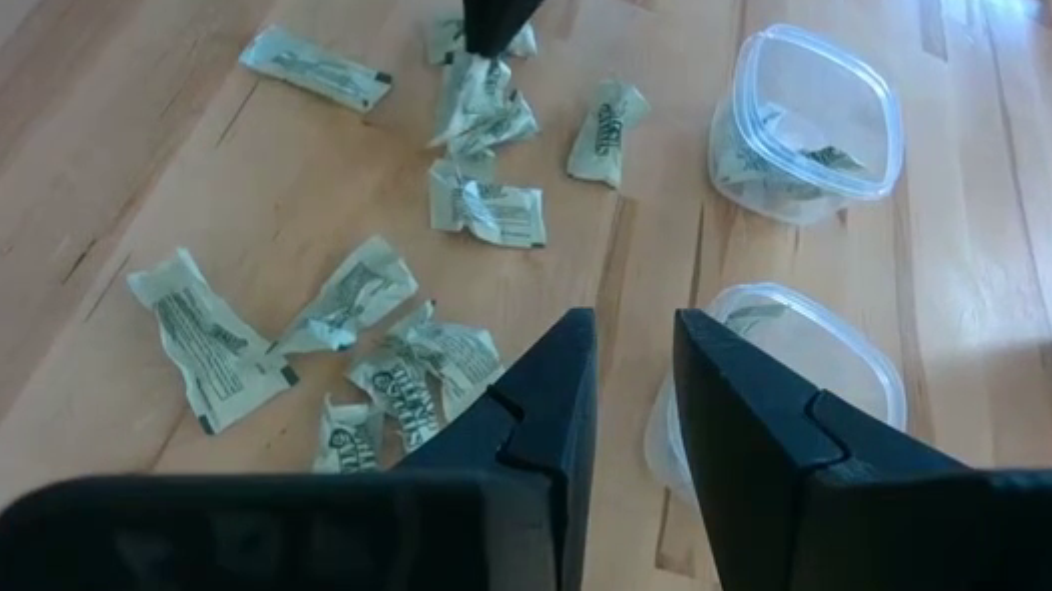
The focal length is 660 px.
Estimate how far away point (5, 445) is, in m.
0.195
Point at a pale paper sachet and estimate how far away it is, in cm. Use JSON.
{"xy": [215, 347], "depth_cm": 22.1}
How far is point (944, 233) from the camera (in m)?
0.380
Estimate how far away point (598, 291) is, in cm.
28.7
